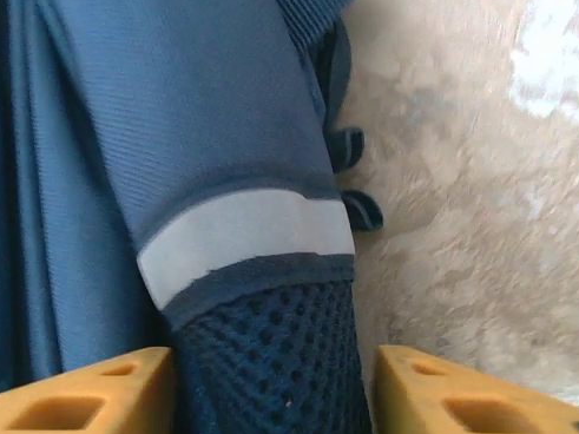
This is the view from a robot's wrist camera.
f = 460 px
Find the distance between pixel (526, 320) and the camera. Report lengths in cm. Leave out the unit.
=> 10.0
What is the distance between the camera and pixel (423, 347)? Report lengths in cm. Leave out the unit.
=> 11.5
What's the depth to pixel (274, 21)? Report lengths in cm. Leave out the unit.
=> 8.8
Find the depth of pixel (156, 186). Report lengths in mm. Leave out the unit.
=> 81
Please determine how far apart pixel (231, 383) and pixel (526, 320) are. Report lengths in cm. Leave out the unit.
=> 6.4
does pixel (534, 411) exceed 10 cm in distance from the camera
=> no
